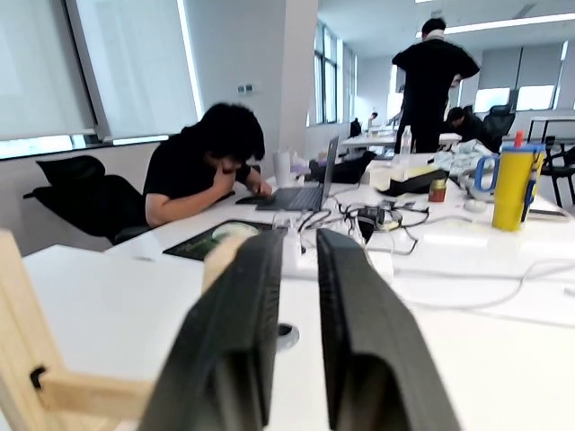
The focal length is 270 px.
The spot at pixel (40,111) has a depth from the camera of 1.57 m.
From the viewpoint of this photo, the spot at pixel (17,400) is 0.17 m away.
Measured from the camera, the spot at pixel (127,291) is 0.54 m away.
The z-distance from the camera to the spot at pixel (130,291) is 0.54 m.
The spot at pixel (542,237) appears at a camera distance of 0.63 m.
The offset in depth of the spot at pixel (541,206) relative to the spot at pixel (498,162) is 0.14 m.
